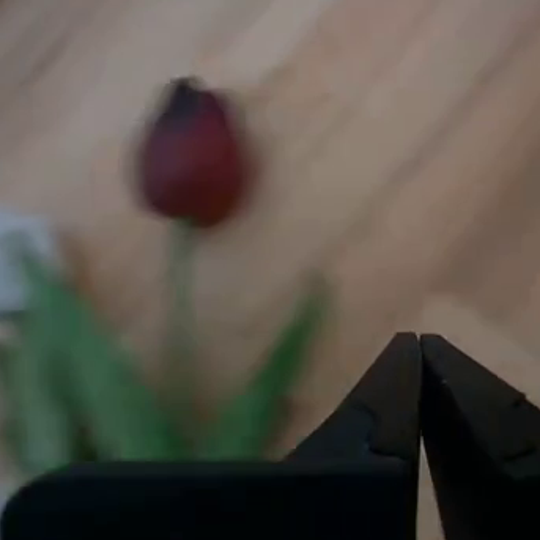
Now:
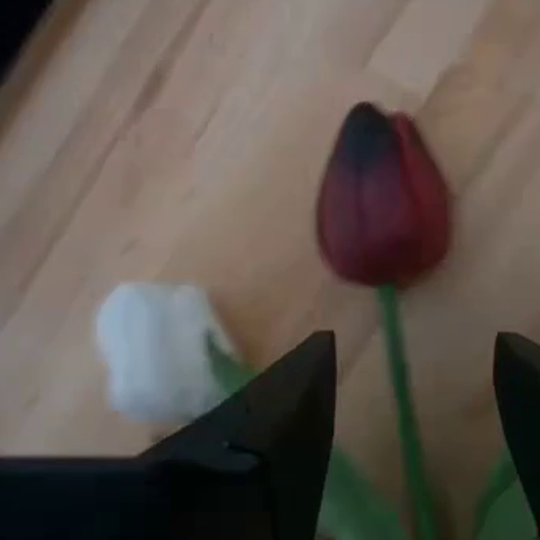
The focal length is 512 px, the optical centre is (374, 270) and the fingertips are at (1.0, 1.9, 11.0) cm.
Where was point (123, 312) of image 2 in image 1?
out of view
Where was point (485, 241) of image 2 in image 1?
[282, 198]
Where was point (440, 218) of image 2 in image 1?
[227, 174]
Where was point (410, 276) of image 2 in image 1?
[210, 221]
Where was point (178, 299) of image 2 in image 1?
[14, 223]
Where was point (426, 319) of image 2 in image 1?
[222, 257]
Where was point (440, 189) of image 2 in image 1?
[236, 147]
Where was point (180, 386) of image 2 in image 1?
[2, 289]
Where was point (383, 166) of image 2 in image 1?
[178, 126]
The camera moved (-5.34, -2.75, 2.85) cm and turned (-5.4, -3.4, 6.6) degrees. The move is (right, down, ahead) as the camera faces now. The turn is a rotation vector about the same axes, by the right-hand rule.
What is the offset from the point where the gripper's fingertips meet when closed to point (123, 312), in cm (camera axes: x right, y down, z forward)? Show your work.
In image 1: out of view, so can't triangulate
Estimated depth ≈ 14.2 cm
Right of the camera = (x − centre x) × depth / focal length = (123 − 374) × 14.2 / 512 = -7.0 cm
Down from the camera = (y − centre y) × depth / focal length = (312 − 270) × 14.2 / 512 = 1.2 cm
Offset = (right, down, depth) − fingertips = (-7.0, 1.2, 14.2) − (1.0, 1.9, 11.0) = (-8.0, -0.7, 3.2) cm
Is that point where the fingertips would close? no
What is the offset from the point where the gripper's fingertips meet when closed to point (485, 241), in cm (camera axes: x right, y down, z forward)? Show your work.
In image 1: (282, 198)
Lens distortion: small
With the camera's turn undone = (282, 198) rotated by (5.4, 3.4, -6.6) degrees = (301, 158)
Shift in x = 301 − 485 = -184 px
Pixels from centre = 301 − 374 = -73 px
Depth = (focal length × move right − pixels from centre × move ahead) / shift = (512 × (-5.34) − (-73) × 2.85) / (-184) = (-2734.08 − (-208.05)) / (-184) = -2526.03 / (-184) = 13.7 cm
Right of the camera = (x − centre x) × depth / focal length = (485 − 374) × 13.7 / 512 = 3.0 cm
Down from the camera = (y − centre y) × depth / focal length = (241 − 270) × 13.7 / 512 = -0.8 cm
Offset = (right, down, depth) − fingertips = (3.0, -0.8, 13.7) − (1.0, 1.9, 11.0) = (2.0, -2.7, 2.7) cm
Is that point where the fingertips would close? no
